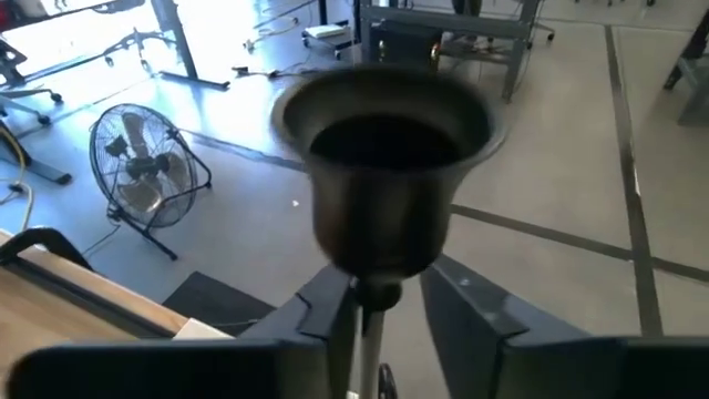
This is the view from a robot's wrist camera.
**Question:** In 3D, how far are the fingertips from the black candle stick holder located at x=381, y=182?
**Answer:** Approximately 5.2 centimeters

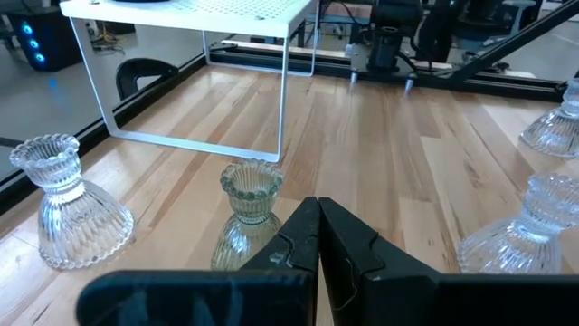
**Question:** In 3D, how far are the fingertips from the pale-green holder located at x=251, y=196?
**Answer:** Approximately 7.7 centimeters

